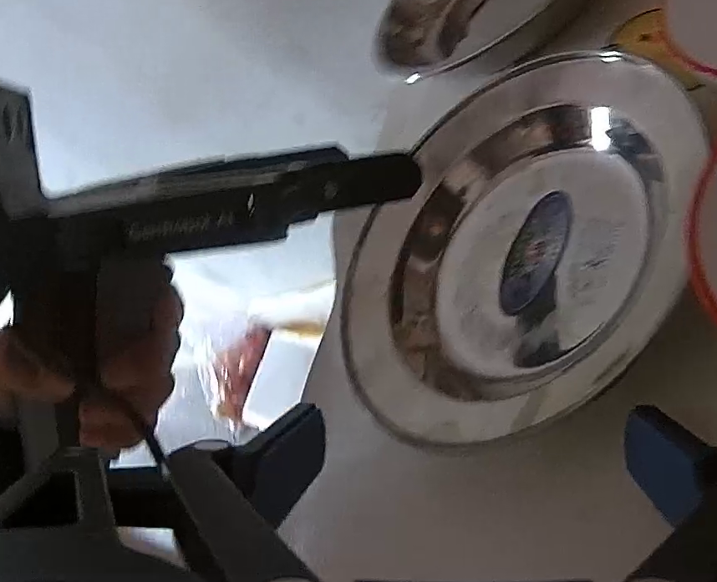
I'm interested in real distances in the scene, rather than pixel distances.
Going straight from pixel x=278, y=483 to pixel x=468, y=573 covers 163 millimetres.
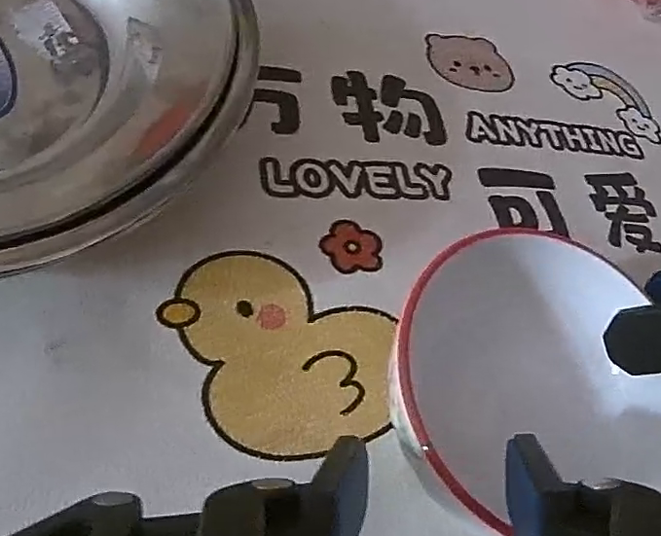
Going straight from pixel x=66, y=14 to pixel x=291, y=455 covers 155 millimetres.
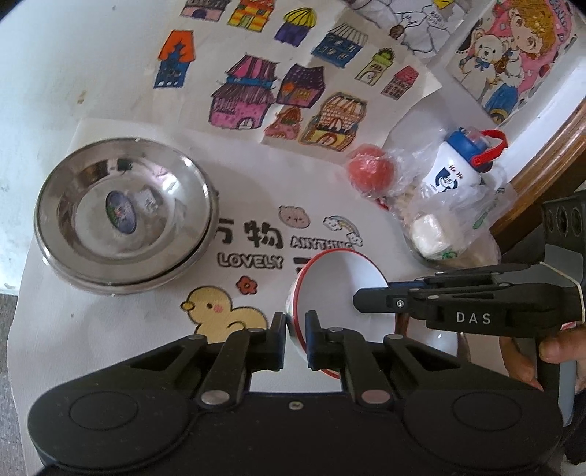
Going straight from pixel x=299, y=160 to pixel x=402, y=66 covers 213 millimetres.
